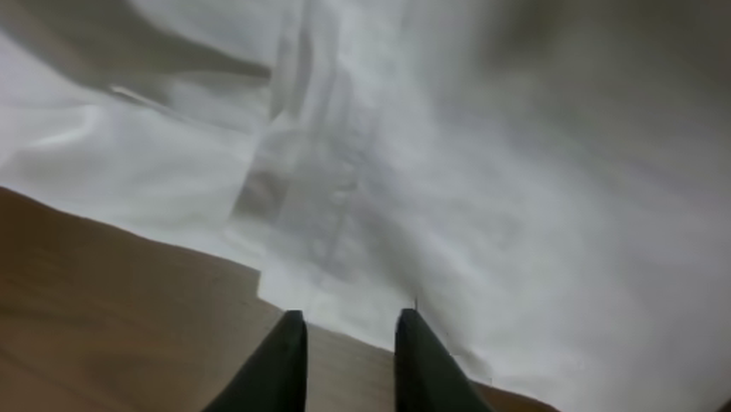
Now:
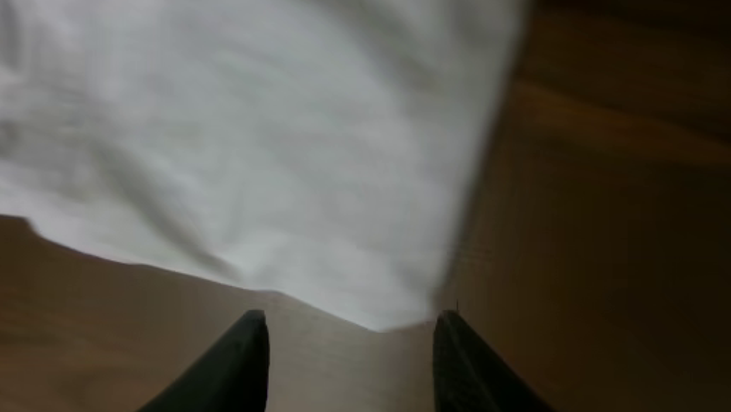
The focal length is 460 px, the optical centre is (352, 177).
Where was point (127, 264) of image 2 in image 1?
[186, 253]
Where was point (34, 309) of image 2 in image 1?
[75, 289]
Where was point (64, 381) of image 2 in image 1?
[98, 365]
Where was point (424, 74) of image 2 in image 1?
[578, 77]
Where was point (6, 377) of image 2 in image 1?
[36, 354]
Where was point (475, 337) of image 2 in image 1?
on the gripper
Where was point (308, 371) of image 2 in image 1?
[371, 384]
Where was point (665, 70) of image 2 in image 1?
out of view
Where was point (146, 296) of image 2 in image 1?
[202, 289]
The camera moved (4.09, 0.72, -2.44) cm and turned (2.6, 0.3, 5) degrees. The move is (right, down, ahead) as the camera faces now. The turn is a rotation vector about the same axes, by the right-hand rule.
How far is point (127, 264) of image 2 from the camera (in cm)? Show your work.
In image 1: (186, 253)
Lens distortion: small
Corrected for the turn = (186, 253) rotated by (-2.6, -0.3, -5) degrees = (190, 289)
Parallax in x = 190 - 127 = 63 px
Pixels from centre = 190 - 352 = -162 px
Depth = (focal length * move right - pixels from centre * move ahead) / parallax = (460 * 4.09 - (-162) * (-2.44)) / 63 = (1881.4 - 395.28) / 63 = 1486.12 / 63 = 23.6 cm
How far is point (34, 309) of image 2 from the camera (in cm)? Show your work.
In image 1: (75, 289)
Lens distortion: small
Corrected for the turn = (75, 289) rotated by (-2.6, -0.3, -5) degrees = (80, 336)
Parallax in x = 80 - 34 = 46 px
Pixels from centre = 80 - 352 = -272 px
Depth = (focal length * move right - pixels from centre * move ahead) / parallax = (460 * 4.09 - (-272) * (-2.44)) / 46 = (1881.4 - 663.68) / 46 = 1217.72 / 46 = 26.5 cm
